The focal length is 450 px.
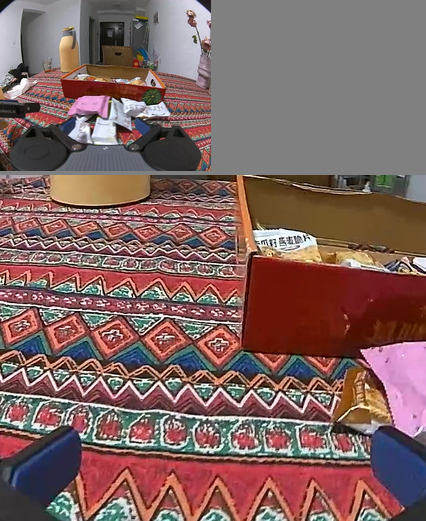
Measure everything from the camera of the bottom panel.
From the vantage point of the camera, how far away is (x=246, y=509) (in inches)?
7.74

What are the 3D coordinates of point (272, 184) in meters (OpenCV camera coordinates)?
(0.061, -0.169, 0.448)

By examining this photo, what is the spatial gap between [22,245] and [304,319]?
0.30 m

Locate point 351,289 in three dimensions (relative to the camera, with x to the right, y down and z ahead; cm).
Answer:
(8.5, -3.6, 26.9)

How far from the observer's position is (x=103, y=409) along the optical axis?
243mm

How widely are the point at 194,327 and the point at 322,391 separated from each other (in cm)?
10.3

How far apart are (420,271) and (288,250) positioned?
0.447ft

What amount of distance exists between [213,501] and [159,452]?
0.127ft

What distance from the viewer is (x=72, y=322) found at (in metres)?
0.32

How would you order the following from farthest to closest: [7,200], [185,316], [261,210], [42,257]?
[7,200] > [261,210] > [42,257] > [185,316]

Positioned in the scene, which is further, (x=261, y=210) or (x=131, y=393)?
(x=261, y=210)

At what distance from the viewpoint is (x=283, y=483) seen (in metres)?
0.21

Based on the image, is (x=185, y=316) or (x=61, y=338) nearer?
(x=61, y=338)

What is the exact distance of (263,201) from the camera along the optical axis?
0.46m

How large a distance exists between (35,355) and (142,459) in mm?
113

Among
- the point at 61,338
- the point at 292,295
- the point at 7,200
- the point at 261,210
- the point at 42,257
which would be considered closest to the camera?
the point at 292,295

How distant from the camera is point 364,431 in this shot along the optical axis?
23.8 cm

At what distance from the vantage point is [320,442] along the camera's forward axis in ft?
0.77

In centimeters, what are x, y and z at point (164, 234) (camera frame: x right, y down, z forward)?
(-5.3, -12.1, 47.3)

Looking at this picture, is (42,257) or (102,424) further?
(42,257)

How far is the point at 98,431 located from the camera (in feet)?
0.75

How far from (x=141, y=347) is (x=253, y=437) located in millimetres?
103

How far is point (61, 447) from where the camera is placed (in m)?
0.12
